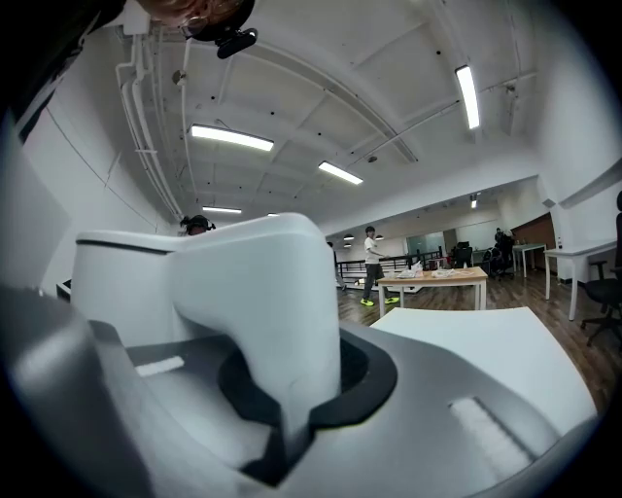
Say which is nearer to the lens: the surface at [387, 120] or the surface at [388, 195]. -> The surface at [387, 120].
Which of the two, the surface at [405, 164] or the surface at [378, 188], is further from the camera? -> The surface at [378, 188].
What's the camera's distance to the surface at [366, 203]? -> 4.25 m.
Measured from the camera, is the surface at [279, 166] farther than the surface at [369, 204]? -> No.
